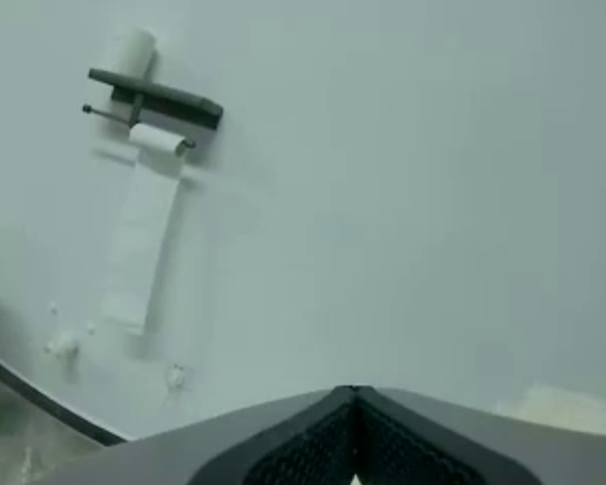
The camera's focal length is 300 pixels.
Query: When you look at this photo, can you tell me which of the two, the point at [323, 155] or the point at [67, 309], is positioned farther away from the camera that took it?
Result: The point at [67, 309].
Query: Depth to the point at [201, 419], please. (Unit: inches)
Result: 29.7 inches.
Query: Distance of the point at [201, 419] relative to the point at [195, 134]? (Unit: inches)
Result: 27.8 inches.
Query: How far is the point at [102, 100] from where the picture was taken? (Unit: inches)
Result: 24.3 inches.
